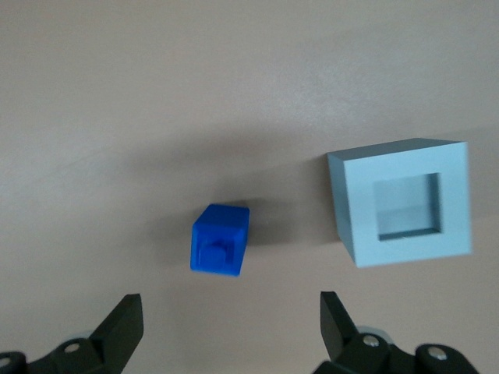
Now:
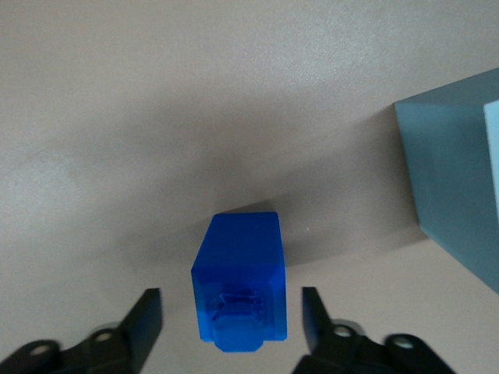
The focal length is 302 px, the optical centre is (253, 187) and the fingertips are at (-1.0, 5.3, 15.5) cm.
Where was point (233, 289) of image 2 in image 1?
[213, 238]
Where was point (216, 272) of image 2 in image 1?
[207, 227]
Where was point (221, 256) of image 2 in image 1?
[211, 221]
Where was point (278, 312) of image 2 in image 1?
[236, 257]
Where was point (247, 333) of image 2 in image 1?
[217, 259]
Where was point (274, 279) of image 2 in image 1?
[236, 236]
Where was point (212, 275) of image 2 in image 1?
[203, 229]
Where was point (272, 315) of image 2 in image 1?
[232, 257]
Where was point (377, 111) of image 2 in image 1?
[317, 156]
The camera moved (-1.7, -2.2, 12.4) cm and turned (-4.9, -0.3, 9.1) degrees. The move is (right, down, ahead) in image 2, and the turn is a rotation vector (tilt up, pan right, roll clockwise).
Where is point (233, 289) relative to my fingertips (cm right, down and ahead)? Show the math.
In image 1: (213, 238)
Lens distortion: small
Corrected for the turn = (213, 238) rotated by (4.9, 0.3, -9.1) degrees = (221, 217)
Shift in y = 217 - 289 = -72 px
Pixels from centre = 217 - 187 = 30 px
Depth = (focal length * move down - pixels from centre * move ahead) / shift = (302 * (-2.2) - 30 * 12.4) / (-72) = (-664.4 - 372) / (-72) = -1036.4 / (-72) = 14.4 cm
Right of the camera = (x - centre x) * depth / focal length = (233 - 253) * 14.4 / 302 = -1.0 cm
Down from the camera = (y - centre y) * depth / focal length = (289 - 187) * 14.4 / 302 = 4.9 cm
From the fingertips = (right, down, depth) - fingertips = (-1.0, 4.9, 14.4) - (-1.0, 5.3, 15.5) = (0.0, -0.4, -1.1) cm
Would the fingertips close on that exact spot? yes
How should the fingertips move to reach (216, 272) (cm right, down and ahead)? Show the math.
In image 1: (207, 227)
Lens distortion: small
Corrected for the turn = (207, 227) rotated by (4.9, 0.3, -9.1) degrees = (214, 208)
Shift in y = 208 - 272 = -64 px
Pixels from centre = 208 - 187 = 21 px
Depth = (focal length * move down - pixels from centre * move ahead) / shift = (302 * (-2.2) - 21 * 12.4) / (-64) = (-664.4 - 260.4) / (-64) = -924.8 / (-64) = 14.4 cm
Right of the camera = (x - centre x) * depth / focal length = (216 - 253) * 14.4 / 302 = -1.8 cm
Down from the camera = (y - centre y) * depth / focal length = (272 - 187) * 14.4 / 302 = 4.1 cm
From the fingertips = (right, down, depth) - fingertips = (-1.8, 4.1, 14.4) - (-1.0, 5.3, 15.5) = (-0.8, -1.2, -1.1) cm
Would the fingertips close on that exact spot? maybe
